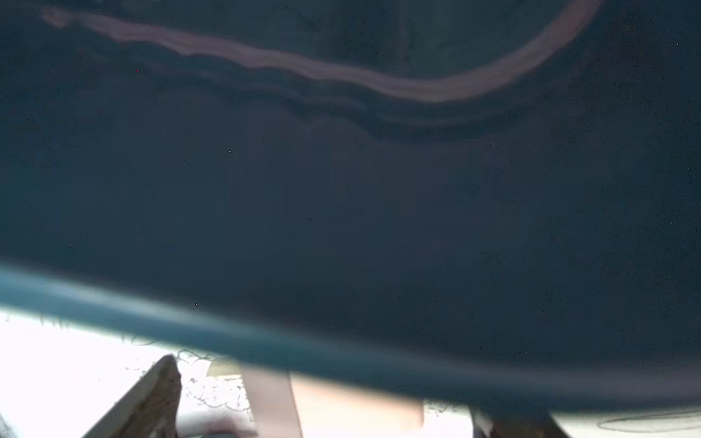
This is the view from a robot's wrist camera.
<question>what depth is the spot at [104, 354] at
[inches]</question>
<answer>5.2 in</answer>
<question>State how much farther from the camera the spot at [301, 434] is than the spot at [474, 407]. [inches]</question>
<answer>1.8 in</answer>
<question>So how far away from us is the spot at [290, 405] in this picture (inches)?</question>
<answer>3.8 in</answer>
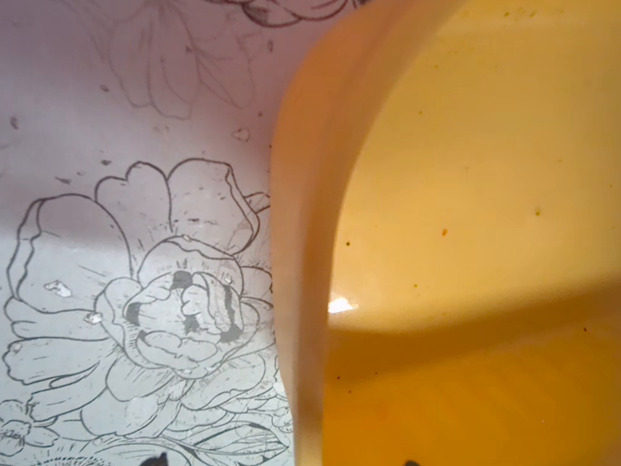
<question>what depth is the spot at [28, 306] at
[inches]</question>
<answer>4.6 in</answer>
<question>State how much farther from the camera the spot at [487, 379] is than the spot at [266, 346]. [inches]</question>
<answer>1.0 in</answer>
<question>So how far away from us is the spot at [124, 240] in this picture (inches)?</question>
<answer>4.8 in</answer>
